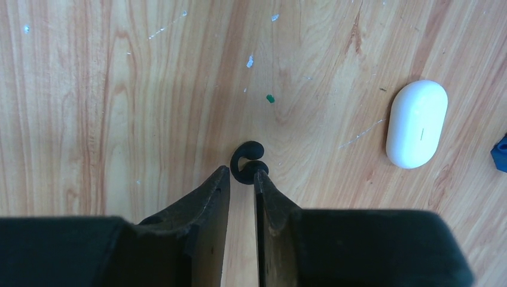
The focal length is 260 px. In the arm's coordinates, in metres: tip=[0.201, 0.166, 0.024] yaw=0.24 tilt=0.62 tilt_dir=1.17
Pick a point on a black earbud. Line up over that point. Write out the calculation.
Black earbud: at (250, 149)
Spot straight below the gripper: (234, 165)
Error right in the image ≈ 0.010 m
Error up in the image ≈ 0.009 m
Image right, in the arm's axes = (cos(yaw), sin(yaw)) = (cos(0.24), sin(0.24)) = (0.971, 0.238)
Image up, in the arm's axes = (-sin(yaw), cos(yaw)) = (-0.238, 0.971)
Move = error right × image right + error up × image up = 0.010 × (0.971, 0.238) + 0.009 × (-0.238, 0.971) = (0.008, 0.011) m
Target = tip + move = (0.201, 0.166) + (0.008, 0.011) = (0.209, 0.177) m
Distance to move = √(0.008² + 0.011²) = 0.014 m
Lined up before the move (within 0.02 m)? 0.014 < 0.02, so yes
